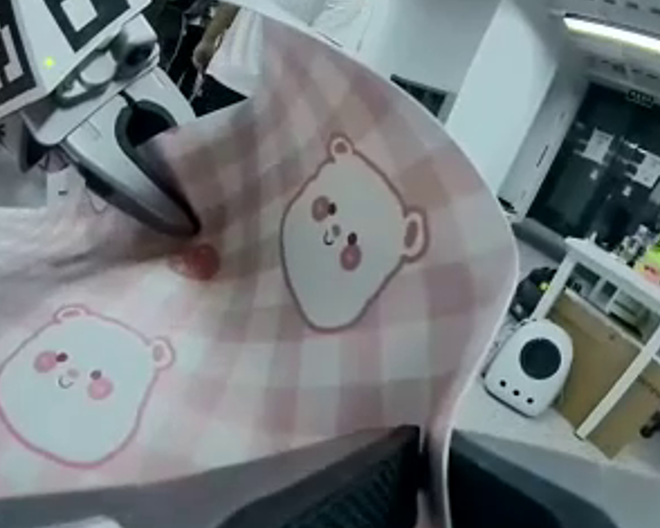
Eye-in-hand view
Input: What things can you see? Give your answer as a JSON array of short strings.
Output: ["checked sheet with bear faces", "robot gripper", "black-and-white markers", "white table", "white object with a dark round panel", "cardboard", "ceiling light", "dark door with papers on it"]
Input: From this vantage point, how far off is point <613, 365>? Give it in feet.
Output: 3.5 ft.
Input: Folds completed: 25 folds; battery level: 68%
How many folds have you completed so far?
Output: I have completed 25 folds so far.
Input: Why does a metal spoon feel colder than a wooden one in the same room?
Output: Metal conducts heat away from your hand faster than wood does, so it feels colder even at the same temperature.
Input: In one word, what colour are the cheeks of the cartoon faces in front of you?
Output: Pink
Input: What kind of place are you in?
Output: I'm in an indoor room that looks like a lab or workshop, with white walls and a bright ceiling light.
